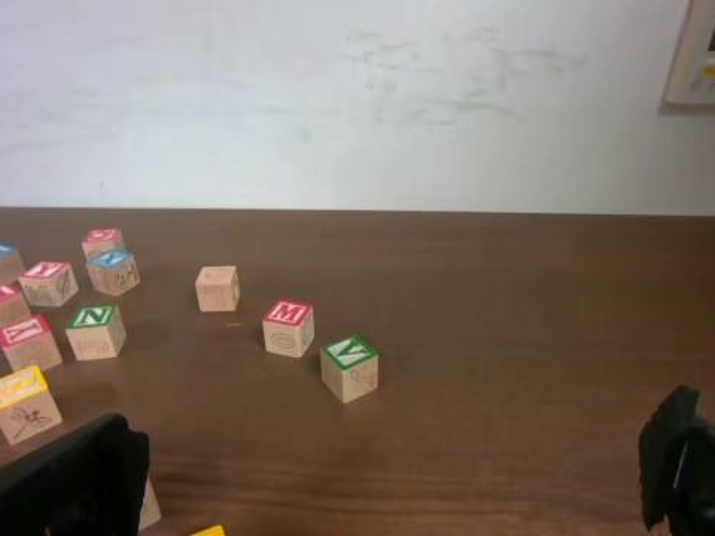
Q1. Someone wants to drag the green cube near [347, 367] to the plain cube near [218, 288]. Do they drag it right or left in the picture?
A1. left

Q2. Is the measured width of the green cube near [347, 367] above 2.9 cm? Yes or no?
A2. yes

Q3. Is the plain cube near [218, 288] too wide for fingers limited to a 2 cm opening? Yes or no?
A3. yes

